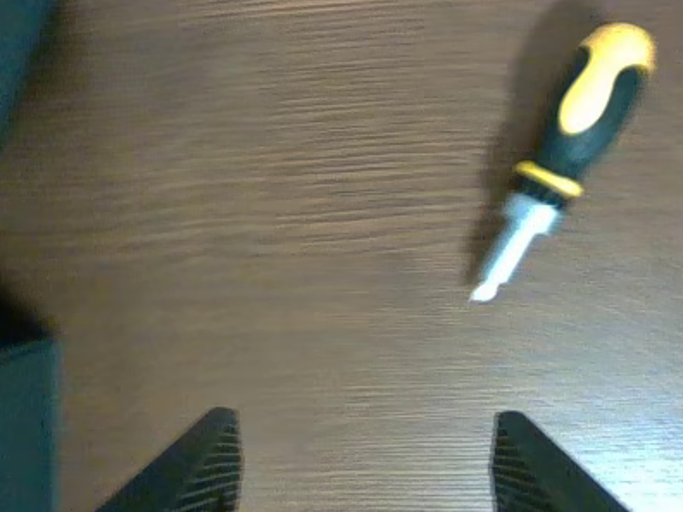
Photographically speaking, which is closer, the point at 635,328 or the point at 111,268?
the point at 635,328

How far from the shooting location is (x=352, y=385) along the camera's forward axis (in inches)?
9.85

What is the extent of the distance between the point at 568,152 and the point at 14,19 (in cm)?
23.7

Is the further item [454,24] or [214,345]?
[214,345]

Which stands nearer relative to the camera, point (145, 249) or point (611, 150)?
point (611, 150)

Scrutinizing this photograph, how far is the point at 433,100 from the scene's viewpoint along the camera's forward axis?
9.35 inches

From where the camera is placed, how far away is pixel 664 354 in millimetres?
236

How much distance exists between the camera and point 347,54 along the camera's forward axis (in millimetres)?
240

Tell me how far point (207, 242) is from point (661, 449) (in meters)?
0.22

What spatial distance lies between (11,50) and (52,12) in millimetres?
32

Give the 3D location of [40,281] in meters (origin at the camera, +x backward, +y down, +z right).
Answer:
(-0.261, 0.012, -0.137)

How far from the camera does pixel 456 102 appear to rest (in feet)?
0.78

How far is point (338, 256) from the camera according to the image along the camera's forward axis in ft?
0.81

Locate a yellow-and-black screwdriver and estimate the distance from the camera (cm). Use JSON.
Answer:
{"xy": [568, 150], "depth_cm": 21.2}

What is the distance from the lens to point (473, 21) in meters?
0.23

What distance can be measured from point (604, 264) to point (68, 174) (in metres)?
0.24

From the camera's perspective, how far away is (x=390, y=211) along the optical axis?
0.797 feet

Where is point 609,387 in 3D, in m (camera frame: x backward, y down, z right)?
(-0.239, 0.057, 0.116)
